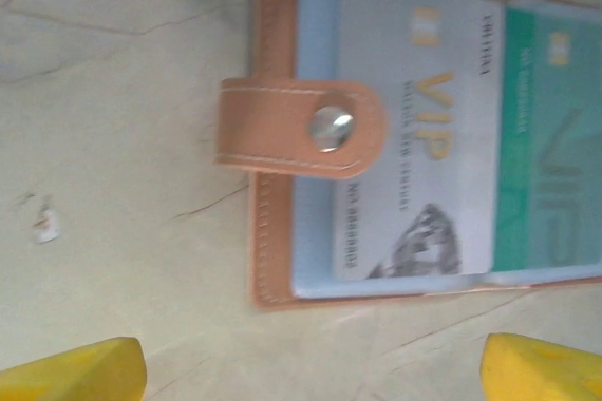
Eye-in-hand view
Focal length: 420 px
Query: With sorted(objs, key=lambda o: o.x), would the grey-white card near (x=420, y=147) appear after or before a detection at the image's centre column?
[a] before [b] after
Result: [b]
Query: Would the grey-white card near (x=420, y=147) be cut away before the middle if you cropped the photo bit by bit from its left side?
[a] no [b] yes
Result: [a]
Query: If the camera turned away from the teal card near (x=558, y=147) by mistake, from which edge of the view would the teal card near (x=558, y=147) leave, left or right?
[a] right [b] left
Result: [a]
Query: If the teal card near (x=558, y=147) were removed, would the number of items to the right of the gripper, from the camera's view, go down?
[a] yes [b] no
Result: [a]
